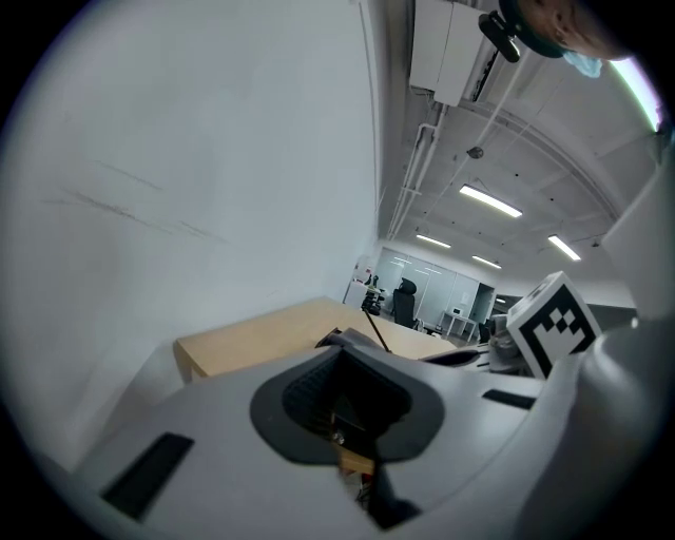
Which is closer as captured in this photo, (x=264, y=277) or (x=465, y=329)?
(x=264, y=277)

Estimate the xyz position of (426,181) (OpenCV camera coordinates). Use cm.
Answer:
(190.8, -189.9, 293.1)

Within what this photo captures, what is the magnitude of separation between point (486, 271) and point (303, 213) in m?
6.240

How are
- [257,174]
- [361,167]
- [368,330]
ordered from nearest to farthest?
[257,174], [368,330], [361,167]

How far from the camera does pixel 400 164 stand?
102.07 inches

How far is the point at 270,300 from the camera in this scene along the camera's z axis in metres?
0.543

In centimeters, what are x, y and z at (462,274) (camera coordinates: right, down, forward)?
(396.6, 16.6, 433.8)

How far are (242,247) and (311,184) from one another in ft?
1.154

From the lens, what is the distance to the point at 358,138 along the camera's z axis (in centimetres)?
78.4

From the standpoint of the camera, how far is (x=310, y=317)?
2.076 feet

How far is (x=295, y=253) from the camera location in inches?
24.16

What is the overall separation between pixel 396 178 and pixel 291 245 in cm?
337.0

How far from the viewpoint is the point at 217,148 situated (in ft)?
0.652

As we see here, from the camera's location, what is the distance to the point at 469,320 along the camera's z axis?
4.103 m

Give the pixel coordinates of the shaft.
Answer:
[378,328]

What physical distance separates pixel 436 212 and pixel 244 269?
480.0 cm

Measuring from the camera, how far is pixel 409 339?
2.362ft

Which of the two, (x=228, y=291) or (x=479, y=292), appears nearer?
(x=228, y=291)
